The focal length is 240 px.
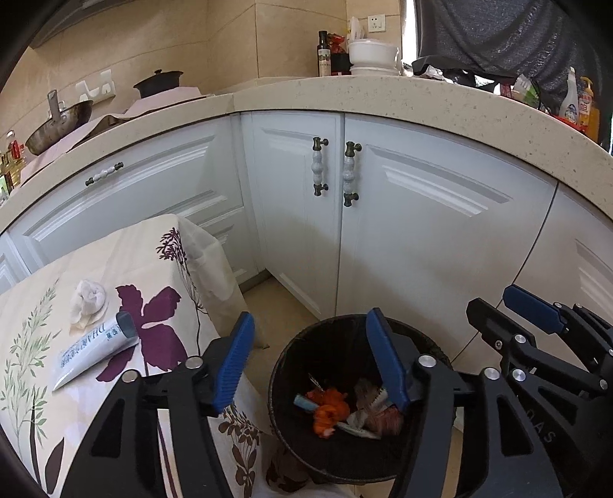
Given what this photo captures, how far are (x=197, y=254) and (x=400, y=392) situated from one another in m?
0.397

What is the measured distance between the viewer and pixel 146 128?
41.9cm

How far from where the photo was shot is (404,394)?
6.4 cm

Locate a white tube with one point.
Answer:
(91, 350)

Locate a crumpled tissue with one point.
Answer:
(89, 297)

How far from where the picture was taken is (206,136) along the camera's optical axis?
1.829ft

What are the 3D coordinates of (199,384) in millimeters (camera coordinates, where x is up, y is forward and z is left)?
(-43, 65, 38)

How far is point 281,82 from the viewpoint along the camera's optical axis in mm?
369

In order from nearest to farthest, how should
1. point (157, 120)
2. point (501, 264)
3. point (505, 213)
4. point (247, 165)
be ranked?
point (505, 213), point (501, 264), point (157, 120), point (247, 165)

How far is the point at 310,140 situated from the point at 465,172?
0.999 feet

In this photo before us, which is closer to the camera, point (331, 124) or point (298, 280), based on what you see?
point (331, 124)

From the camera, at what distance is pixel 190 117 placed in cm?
48.4

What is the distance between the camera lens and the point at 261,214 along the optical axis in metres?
0.768

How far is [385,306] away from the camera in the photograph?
485mm

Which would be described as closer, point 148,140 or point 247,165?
point 148,140

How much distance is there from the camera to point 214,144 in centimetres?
58.9

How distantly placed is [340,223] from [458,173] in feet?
0.900

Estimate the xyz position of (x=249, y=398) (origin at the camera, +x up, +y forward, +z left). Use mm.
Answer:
(-226, 318, 97)

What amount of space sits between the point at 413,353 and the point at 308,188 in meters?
0.474
